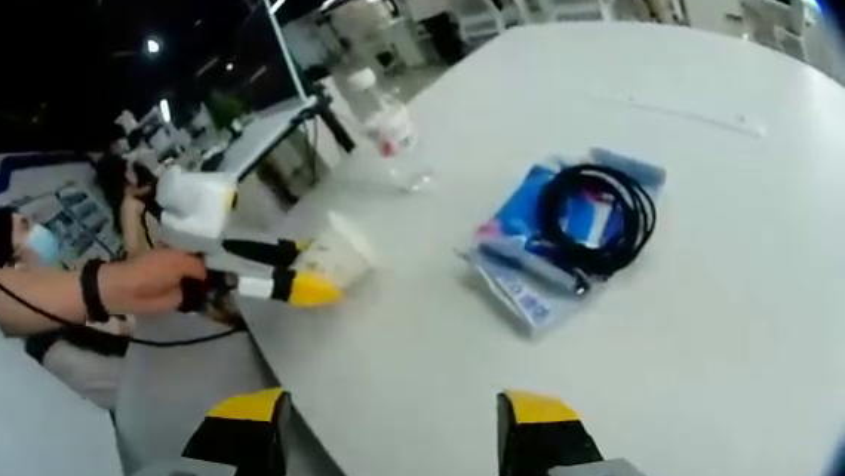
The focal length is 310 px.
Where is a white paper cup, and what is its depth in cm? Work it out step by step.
Pixel: (338, 254)
Edge pixels: (315, 240), (365, 273)
Size in pixels = sqrt((365 - 315)^2 + (273 - 240)^2) = 60 px
Real size: about 6.0 cm
Distance from the camera = focal length * real size / size in pixels = 310 * 6.0 / 60 = 31.0 cm
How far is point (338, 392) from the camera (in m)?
0.271
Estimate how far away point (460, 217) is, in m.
0.354
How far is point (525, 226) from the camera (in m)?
0.268
